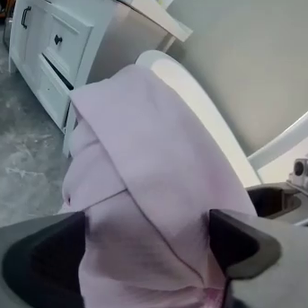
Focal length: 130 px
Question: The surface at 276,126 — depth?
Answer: 69.3 centimetres.

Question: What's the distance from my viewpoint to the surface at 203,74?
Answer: 74.9 centimetres.

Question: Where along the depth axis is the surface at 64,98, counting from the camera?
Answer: 46.5 centimetres.

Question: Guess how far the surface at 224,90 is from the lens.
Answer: 74.2 centimetres.

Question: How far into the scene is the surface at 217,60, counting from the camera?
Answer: 67.2 centimetres.

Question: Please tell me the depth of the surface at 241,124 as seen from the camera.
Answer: 79.3 centimetres.

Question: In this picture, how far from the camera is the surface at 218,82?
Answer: 73.3 centimetres.

